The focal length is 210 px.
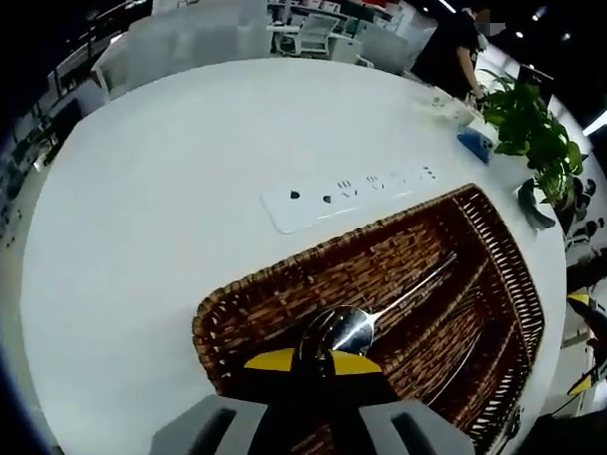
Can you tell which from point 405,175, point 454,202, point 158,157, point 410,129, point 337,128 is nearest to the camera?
point 454,202

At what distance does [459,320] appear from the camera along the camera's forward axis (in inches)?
6.10

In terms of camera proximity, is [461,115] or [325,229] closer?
[325,229]

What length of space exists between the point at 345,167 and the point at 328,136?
6.7 centimetres

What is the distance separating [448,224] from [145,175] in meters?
0.355

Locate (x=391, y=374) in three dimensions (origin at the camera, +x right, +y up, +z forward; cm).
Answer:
(6.8, -11.3, 12.4)

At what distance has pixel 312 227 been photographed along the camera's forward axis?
0.191m

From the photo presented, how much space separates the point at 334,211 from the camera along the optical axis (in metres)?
0.204

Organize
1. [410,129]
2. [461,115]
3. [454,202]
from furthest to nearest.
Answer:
[461,115]
[410,129]
[454,202]

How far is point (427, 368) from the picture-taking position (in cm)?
12.8

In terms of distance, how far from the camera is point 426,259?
185 millimetres

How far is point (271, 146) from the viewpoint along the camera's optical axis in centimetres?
24.4

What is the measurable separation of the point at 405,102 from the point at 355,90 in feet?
0.569

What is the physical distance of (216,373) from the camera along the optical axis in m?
0.077

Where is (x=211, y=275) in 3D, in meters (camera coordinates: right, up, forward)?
(-0.074, -0.037, 0.152)

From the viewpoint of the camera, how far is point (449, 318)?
6.09 inches

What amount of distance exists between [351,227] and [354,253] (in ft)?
0.137

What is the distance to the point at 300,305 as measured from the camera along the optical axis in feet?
0.475

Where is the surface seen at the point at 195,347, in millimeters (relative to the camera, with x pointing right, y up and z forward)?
(-55, -58, 82)

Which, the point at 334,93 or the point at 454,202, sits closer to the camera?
the point at 454,202

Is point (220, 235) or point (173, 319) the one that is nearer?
point (173, 319)

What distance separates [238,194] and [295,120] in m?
0.164
